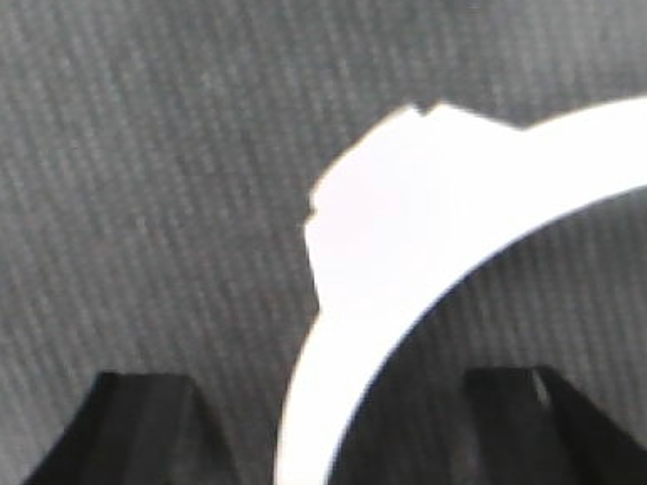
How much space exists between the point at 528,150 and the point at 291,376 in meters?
0.047

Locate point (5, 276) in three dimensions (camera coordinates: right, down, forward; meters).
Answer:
(-0.045, 0.005, 0.119)

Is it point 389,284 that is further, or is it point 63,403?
point 63,403

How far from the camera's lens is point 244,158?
113 millimetres

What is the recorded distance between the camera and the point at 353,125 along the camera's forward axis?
11.2 cm

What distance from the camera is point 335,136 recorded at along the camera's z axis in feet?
0.368

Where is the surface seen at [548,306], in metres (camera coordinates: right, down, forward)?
(0.032, 0.009, 0.120)

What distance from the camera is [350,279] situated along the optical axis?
110mm

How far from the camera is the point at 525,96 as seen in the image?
110 mm

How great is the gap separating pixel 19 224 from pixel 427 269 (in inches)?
2.28

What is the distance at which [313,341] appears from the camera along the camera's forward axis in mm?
110

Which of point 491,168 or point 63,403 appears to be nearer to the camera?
point 491,168

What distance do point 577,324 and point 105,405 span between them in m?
0.066

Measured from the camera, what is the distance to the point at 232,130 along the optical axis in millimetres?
112

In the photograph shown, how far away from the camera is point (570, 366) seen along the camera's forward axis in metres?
0.123

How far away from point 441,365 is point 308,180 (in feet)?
0.113

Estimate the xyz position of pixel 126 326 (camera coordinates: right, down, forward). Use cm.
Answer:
(-2.8, 1.2, 12.0)

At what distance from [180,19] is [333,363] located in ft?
0.161

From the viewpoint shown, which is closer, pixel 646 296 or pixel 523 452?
pixel 523 452

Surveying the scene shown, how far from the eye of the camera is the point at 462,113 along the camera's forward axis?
0.107 metres
